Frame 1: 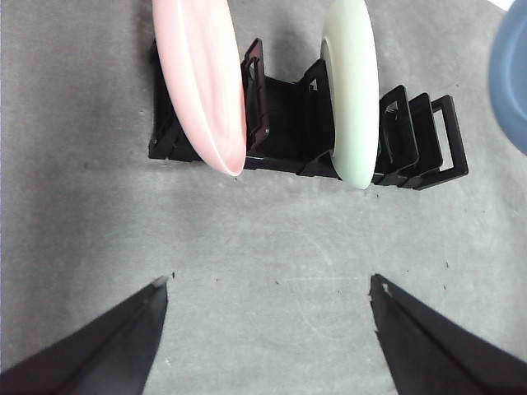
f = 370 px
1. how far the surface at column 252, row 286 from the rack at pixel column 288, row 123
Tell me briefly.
Roughly 19.6 cm in a straight line.
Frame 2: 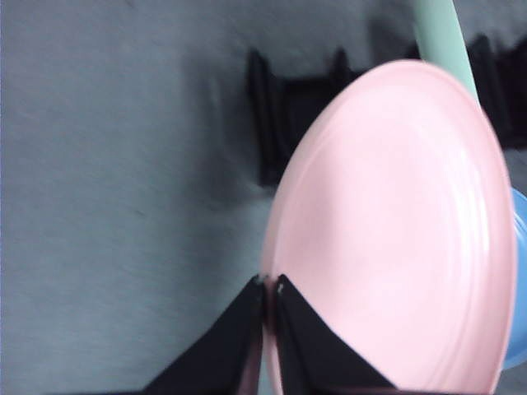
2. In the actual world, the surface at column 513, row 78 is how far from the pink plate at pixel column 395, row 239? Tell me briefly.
~34.6 cm
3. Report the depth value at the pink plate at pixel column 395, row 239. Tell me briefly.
Roughly 19.2 cm from the viewpoint.
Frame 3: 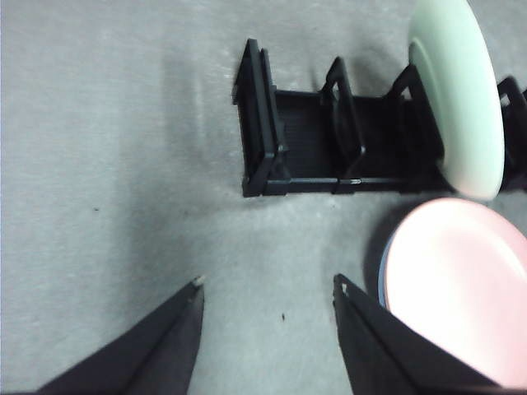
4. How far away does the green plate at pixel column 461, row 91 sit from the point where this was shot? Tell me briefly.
I'd estimate 27.0 cm.
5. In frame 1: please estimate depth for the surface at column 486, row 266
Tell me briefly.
Somewhere near 58.9 cm.
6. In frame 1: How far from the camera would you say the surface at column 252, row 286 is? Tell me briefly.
37.8 cm from the camera.
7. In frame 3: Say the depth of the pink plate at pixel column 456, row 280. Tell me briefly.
Somewhere near 37.5 cm.
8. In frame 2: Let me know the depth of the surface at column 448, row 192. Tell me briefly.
Close to 21.8 cm.
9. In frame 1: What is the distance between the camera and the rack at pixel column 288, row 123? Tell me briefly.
Somewhere near 44.7 cm.
